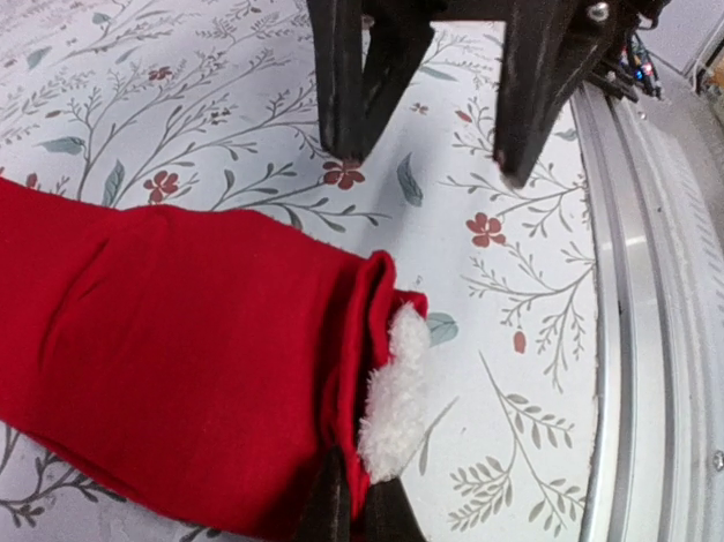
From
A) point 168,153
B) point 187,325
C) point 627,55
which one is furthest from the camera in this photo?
point 627,55

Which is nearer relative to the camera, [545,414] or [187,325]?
[187,325]

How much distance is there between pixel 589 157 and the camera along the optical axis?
20.9cm

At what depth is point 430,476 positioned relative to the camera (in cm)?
10.3

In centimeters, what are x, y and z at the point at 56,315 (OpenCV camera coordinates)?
(-9.2, 1.4, 9.3)

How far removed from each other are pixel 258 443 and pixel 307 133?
131 millimetres

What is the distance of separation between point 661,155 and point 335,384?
0.307 m

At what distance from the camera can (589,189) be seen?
7.50 inches

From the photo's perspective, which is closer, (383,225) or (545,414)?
(545,414)

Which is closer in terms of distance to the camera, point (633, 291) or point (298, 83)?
point (633, 291)

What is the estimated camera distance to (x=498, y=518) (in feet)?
0.324

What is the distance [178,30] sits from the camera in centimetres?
20.5

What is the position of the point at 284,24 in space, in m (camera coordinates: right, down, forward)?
(-0.051, -0.164, 0.224)

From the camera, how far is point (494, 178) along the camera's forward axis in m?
0.176

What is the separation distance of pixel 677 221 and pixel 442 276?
186 mm

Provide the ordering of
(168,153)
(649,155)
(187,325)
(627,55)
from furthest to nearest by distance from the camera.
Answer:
(627,55) → (649,155) → (168,153) → (187,325)

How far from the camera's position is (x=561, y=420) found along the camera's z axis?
0.390 feet

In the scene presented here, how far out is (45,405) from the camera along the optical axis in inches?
3.16

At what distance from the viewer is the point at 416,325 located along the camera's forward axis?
0.099 m

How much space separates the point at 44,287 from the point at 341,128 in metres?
0.103

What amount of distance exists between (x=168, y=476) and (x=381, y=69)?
13.4 cm

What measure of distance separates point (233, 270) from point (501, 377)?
9.2cm

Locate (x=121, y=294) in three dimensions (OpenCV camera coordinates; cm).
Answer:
(-7.0, 0.7, 10.0)
